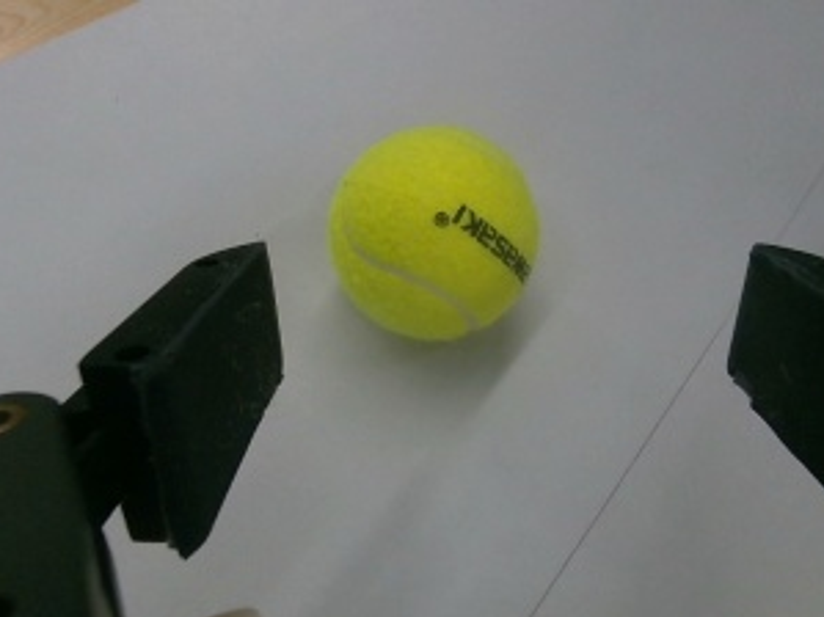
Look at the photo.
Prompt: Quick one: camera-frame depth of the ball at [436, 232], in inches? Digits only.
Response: 6.4

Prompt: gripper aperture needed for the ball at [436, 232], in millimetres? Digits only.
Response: 62

